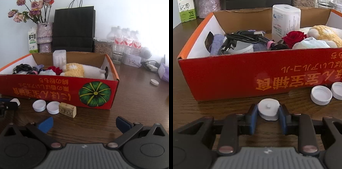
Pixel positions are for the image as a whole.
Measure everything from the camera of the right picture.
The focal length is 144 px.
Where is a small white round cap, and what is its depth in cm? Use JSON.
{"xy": [268, 110], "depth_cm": 15.1}
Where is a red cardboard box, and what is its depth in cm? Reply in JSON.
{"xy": [251, 74], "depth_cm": 16.3}
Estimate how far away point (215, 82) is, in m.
0.162
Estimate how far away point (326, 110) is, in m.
0.173
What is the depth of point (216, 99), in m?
0.182
